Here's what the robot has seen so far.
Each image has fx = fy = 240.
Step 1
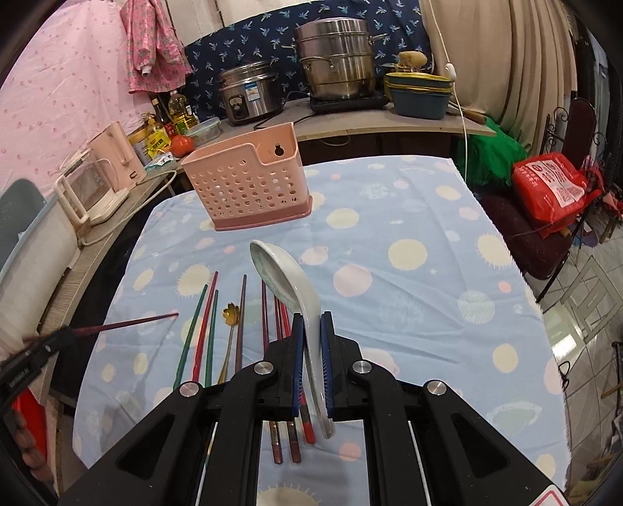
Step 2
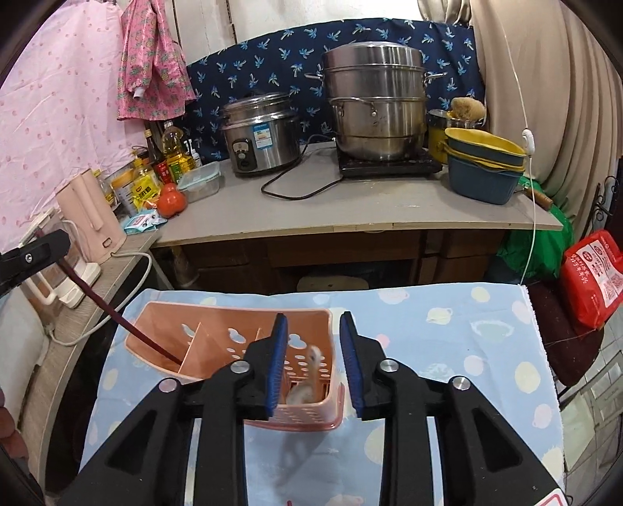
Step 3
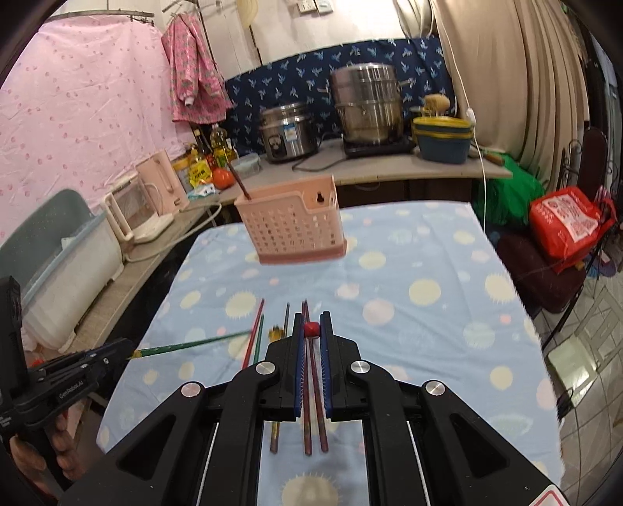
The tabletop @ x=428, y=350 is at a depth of twenty-seven centimetres.
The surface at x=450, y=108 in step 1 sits sixty-seven centimetres from the camera.
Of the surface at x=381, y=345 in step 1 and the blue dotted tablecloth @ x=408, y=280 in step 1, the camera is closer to the surface at x=381, y=345 in step 1.
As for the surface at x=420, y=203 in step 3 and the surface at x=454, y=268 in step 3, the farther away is the surface at x=420, y=203 in step 3.
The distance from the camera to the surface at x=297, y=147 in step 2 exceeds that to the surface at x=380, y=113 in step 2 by twenty-seven centimetres.
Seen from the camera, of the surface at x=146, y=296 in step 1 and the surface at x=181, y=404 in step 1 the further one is the surface at x=146, y=296 in step 1.
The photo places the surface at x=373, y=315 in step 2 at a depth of thirty-two centimetres.
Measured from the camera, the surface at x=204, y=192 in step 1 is thirty-six centimetres away.
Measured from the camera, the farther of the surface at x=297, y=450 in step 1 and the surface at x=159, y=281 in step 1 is the surface at x=159, y=281 in step 1.
